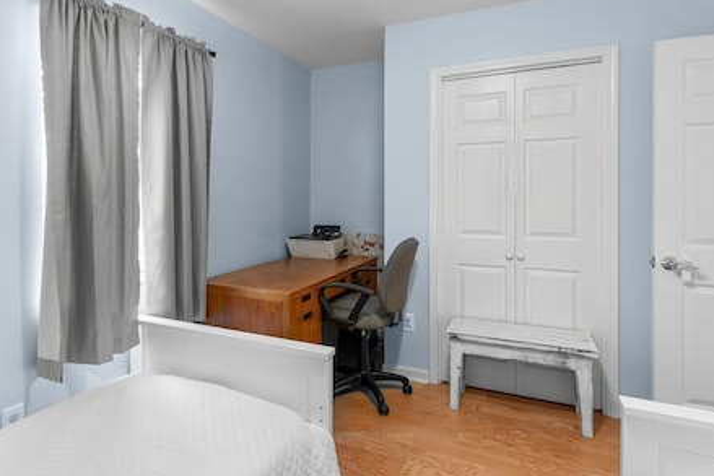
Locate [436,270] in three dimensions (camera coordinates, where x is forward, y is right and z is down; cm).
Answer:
(296, 50, 20)

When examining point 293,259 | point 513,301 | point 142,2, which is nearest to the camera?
point 142,2

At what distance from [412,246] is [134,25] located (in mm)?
1871

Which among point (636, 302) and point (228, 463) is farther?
point (636, 302)

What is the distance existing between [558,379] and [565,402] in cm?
14

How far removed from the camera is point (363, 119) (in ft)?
12.0

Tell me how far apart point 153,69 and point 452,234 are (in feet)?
6.69

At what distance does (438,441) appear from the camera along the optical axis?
7.61 feet

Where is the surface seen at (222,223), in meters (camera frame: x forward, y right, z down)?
(2.71, -0.88, -0.10)

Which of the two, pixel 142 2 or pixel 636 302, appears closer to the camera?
pixel 142 2

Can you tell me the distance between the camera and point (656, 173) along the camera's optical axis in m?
2.36

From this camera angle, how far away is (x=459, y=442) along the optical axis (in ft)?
7.59

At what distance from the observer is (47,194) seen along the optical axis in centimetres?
153

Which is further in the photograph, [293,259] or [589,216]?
[293,259]

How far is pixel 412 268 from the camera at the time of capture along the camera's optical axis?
2858 millimetres

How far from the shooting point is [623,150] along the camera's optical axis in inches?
100

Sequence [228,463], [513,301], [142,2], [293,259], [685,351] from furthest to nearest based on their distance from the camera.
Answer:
[293,259], [513,301], [685,351], [142,2], [228,463]

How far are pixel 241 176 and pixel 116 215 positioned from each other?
1.14m

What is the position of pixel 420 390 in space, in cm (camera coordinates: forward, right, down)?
(291, 38, 96)

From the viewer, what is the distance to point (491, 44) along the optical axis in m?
2.69

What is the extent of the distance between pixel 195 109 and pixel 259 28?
92 cm

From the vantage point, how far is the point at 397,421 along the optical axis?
249cm

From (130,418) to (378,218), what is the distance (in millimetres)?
2616
